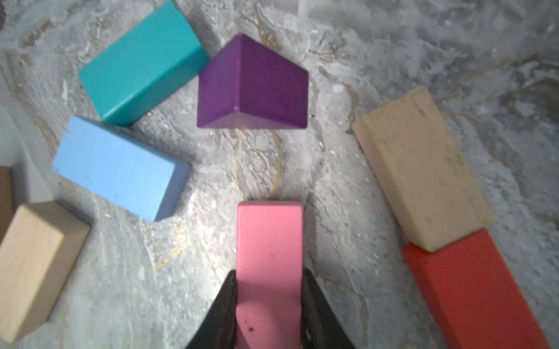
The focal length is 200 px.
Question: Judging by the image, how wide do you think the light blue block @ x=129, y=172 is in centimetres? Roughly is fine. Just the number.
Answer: 3

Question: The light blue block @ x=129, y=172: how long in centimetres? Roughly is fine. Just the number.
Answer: 6

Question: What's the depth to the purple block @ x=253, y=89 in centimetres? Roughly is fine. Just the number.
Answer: 8

